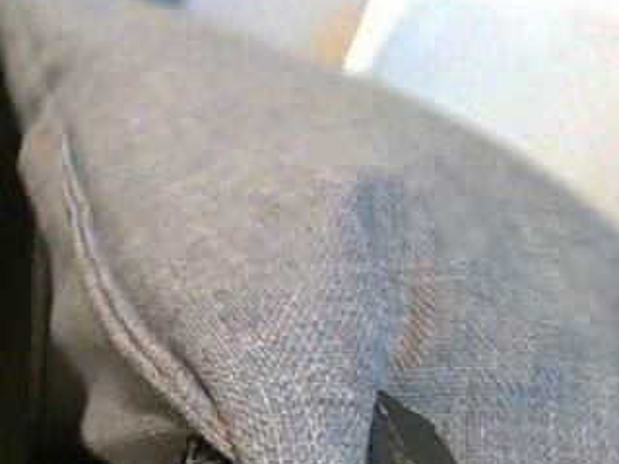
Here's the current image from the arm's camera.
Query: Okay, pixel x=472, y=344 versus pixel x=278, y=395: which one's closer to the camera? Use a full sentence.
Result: Comparing how far pixel x=472, y=344 and pixel x=278, y=395 are from the camera, the nearer is pixel x=278, y=395.
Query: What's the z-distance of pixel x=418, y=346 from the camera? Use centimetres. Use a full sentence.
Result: Pixel x=418, y=346 is at a depth of 12.6 cm.
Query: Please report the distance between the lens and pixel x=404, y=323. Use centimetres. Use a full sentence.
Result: The image puts pixel x=404, y=323 at a depth of 12.6 cm.
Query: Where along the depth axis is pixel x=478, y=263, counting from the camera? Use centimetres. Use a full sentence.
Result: Looking through the camera, pixel x=478, y=263 is about 14.3 cm away.
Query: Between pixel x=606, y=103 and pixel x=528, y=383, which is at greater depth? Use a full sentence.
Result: When pixel x=606, y=103 and pixel x=528, y=383 are compared by camera distance, the farther is pixel x=606, y=103.
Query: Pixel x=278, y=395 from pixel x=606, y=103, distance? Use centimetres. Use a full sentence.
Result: Pixel x=278, y=395 and pixel x=606, y=103 sit about 61.0 cm from each other.
